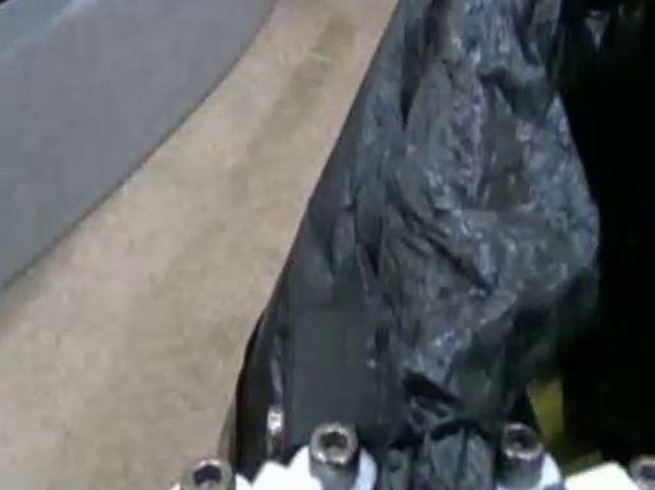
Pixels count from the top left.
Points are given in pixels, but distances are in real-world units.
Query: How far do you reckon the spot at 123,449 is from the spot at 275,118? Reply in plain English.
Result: I'd say 14.9 inches.
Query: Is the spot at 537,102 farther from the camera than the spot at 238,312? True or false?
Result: False.
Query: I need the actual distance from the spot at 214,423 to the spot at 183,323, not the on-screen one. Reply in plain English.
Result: About 3.7 inches apart.
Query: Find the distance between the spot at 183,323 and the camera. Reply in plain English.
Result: 24.0 inches from the camera.
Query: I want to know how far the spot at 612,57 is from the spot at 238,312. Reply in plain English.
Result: ~18.7 inches
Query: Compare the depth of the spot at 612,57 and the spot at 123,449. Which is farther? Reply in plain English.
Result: The spot at 123,449 is the more distant one.
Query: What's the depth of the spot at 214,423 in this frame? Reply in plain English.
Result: I'd estimate 21.7 inches.
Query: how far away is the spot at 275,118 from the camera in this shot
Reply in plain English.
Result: Looks like 31.3 inches.
